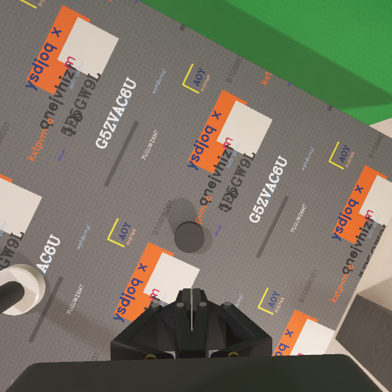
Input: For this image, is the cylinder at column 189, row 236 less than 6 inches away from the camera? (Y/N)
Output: N.
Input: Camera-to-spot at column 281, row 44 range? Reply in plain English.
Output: Its depth is about 20.7 inches.
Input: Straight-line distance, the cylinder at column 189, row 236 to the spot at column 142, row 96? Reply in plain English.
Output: They're about 11.2 inches apart.
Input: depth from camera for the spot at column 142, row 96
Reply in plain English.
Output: About 16.1 inches from the camera.
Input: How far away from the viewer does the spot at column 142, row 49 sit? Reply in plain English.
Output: The spot at column 142, row 49 sits about 16.0 inches away.
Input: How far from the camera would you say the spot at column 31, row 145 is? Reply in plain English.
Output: The camera is 15.7 inches from the spot at column 31, row 145.
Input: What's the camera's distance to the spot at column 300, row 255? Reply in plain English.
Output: The camera is 17.3 inches from the spot at column 300, row 255.
